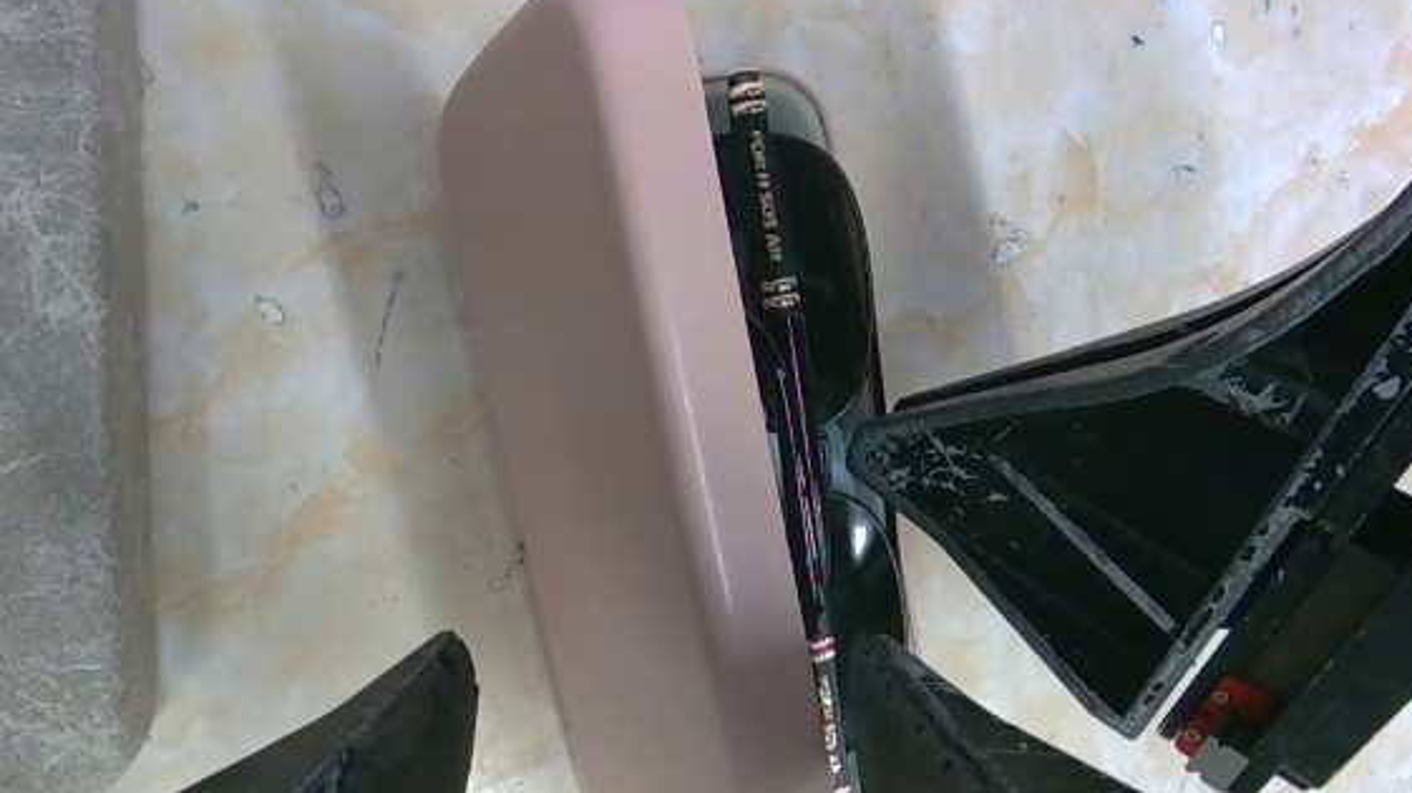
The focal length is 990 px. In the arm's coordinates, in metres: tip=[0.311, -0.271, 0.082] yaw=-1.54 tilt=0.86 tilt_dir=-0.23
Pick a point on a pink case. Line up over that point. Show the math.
Pink case: pixel (580, 169)
Going straight down, the gripper lands at: (663, 661)
Gap right in the picture ≈ -0.015 m
Gap up in the picture ≈ 0.068 m
Picture right, in the arm's axes = (cos(yaw), sin(yaw)) = (cos(-1.54), sin(-1.54)) = (0.031, -1.000)
Picture up, in the arm's axes = (-sin(yaw), cos(yaw)) = (1.000, 0.031)
Move = gap right × picture right + gap up × picture up = -0.015 × (0.031, -1.000) + 0.068 × (1.000, 0.031) = (0.068, 0.017) m
Target = tip + move = (0.311, -0.271) + (0.068, 0.017) = (0.379, -0.254) m
Length of the move = √(0.068² + 0.017²) = 0.070 m
Already lined up (within 0.02 m)? 0.070 ≥ 0.02, so no
